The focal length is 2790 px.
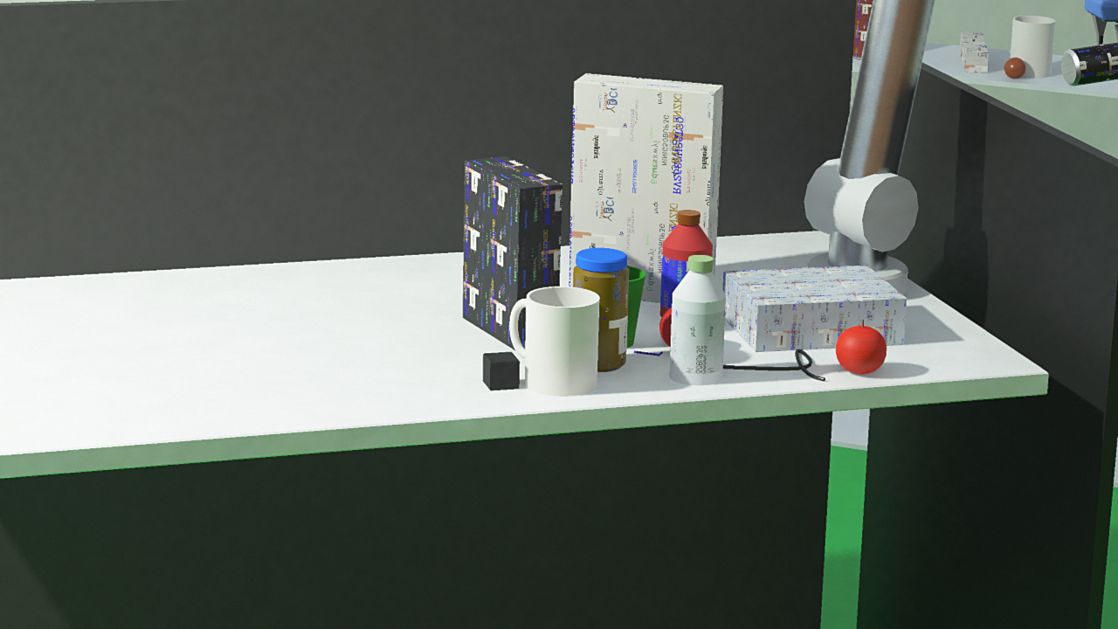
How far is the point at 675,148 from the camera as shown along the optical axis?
12.006 ft

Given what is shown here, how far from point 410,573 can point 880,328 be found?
2.879ft

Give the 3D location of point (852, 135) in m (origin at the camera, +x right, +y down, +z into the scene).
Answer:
(0.393, -0.239, 3.743)

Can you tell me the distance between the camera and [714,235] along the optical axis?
3721mm

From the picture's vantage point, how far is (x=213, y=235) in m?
3.823

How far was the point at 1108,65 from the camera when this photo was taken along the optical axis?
13.102 ft

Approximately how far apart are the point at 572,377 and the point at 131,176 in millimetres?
774

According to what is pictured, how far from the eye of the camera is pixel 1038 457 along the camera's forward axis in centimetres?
370.0

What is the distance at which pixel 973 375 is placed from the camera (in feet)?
11.366

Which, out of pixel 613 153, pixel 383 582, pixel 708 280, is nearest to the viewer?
pixel 708 280

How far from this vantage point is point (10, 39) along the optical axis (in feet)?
12.017

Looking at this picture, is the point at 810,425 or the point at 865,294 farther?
the point at 810,425

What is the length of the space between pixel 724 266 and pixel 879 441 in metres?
0.469

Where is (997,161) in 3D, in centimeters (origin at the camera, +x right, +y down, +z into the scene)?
(59.1, -20.6, 376.0)

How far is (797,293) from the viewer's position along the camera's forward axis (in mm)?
3566

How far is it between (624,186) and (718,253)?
1.036 ft

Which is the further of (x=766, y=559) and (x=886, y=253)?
(x=766, y=559)
